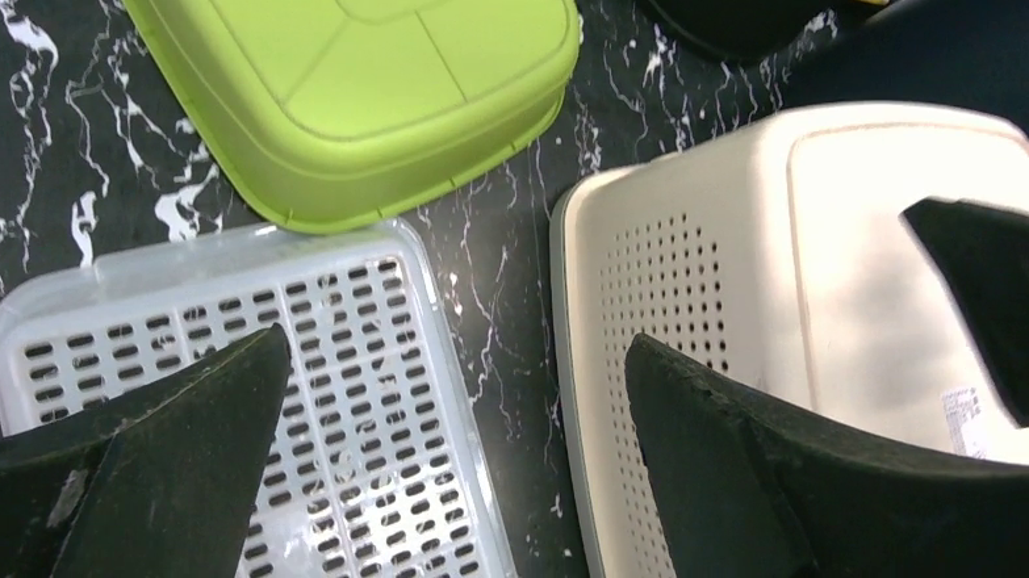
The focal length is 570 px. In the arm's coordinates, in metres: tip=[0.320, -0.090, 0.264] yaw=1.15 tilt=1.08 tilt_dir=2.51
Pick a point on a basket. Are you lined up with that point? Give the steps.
Basket: pixel (348, 394)
Spot straight below the gripper: (355, 350)
Offset right in the image ≈ -0.001 m
Offset up in the image ≈ -0.021 m
Image right, in the arm's axes = (cos(yaw), sin(yaw)) = (cos(1.15), sin(1.15)) = (0.408, 0.913)
Image up, in the arm's axes = (-sin(yaw), cos(yaw)) = (-0.913, 0.408)
Move = offset right × image right + offset up × image up = -0.001 × (0.408, 0.913) + (-0.021) × (-0.913, 0.408) = (0.019, -0.009) m
Goal = tip + move = (0.320, -0.090) + (0.019, -0.009) = (0.339, -0.099) m
Distance to move = √(0.019² + (-0.009)²) = 0.021 m
Lined up (within 0.02 m)? 0.021 ≥ 0.02, so no
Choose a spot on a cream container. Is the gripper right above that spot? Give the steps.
Cream container: pixel (769, 250)
Spot straight below the gripper: (355, 350)
Offset right in the image ≈ 0.179 m
Offset up in the image ≈ 0.047 m
Image right, in the arm's axes = (cos(yaw), sin(yaw)) = (cos(1.15), sin(1.15)) = (0.408, 0.913)
Image up, in the arm's axes = (-sin(yaw), cos(yaw)) = (-0.913, 0.408)
Move = offset right × image right + offset up × image up = 0.179 × (0.408, 0.913) + 0.047 × (-0.913, 0.408) = (0.030, 0.183) m
Goal = tip + move = (0.320, -0.090) + (0.030, 0.183) = (0.350, 0.093) m
Distance to move = √(0.030² + 0.183²) = 0.185 m
Lined up (within 0.02 m)? 0.185 ≥ 0.02, so no
